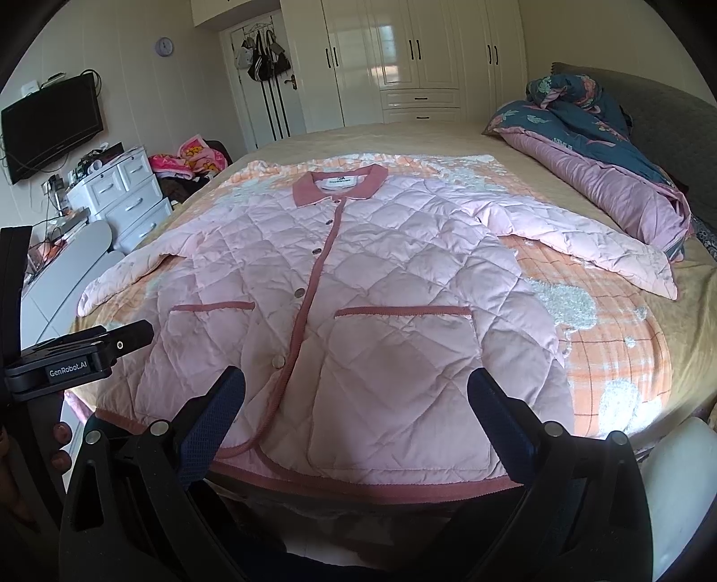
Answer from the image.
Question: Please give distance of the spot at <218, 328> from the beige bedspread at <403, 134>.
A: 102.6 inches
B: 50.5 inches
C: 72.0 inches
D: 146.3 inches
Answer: B: 50.5 inches

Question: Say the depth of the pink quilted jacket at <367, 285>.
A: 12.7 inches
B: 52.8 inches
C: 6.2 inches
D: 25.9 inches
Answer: A: 12.7 inches

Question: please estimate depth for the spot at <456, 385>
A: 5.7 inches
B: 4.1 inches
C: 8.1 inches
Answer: C: 8.1 inches

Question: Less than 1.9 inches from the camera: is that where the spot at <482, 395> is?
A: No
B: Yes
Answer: A: No

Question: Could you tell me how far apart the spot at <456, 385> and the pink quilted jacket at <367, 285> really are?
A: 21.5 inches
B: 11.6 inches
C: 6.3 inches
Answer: C: 6.3 inches

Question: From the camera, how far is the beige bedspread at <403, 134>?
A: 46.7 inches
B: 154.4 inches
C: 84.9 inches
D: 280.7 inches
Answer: A: 46.7 inches

